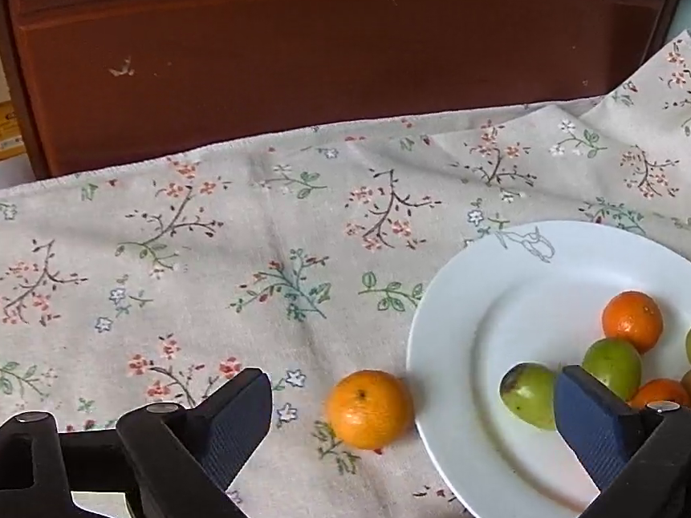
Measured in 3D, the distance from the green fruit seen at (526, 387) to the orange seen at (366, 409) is 3 in.
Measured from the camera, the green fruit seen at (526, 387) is 10 in away.
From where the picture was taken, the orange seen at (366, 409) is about 9 in away.
